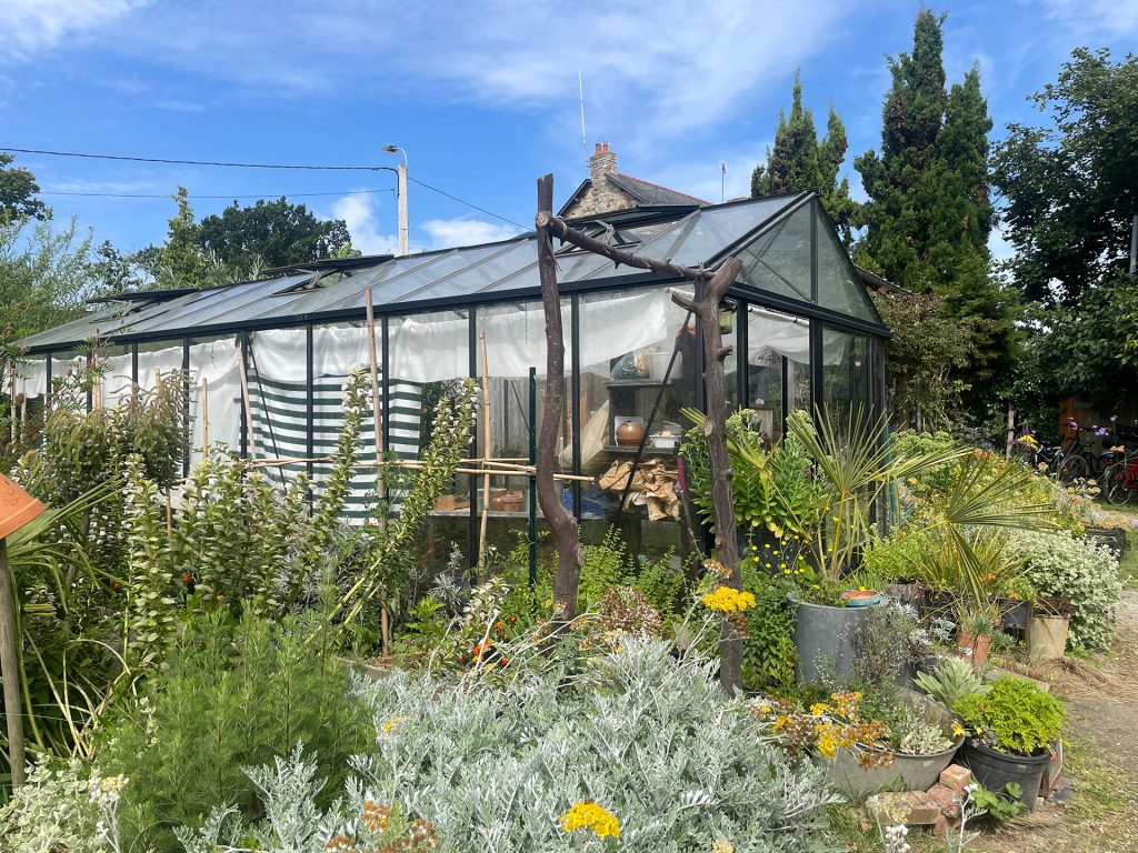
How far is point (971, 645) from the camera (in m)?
4.121
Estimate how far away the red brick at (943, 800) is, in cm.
274.4
